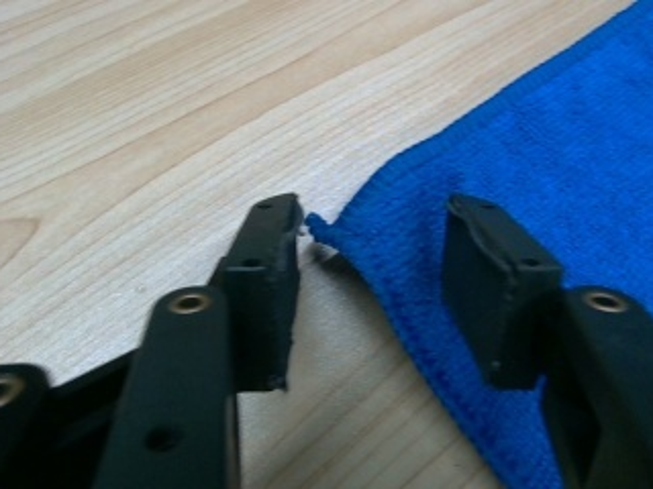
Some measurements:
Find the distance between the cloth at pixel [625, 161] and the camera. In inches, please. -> 4.5 in
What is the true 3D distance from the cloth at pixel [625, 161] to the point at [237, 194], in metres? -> 0.104 m
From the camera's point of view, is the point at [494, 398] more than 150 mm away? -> no
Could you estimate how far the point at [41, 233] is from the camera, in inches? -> 4.6 in
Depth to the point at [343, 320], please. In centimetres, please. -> 10.5 cm
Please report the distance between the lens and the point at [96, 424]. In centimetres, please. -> 6.3 cm
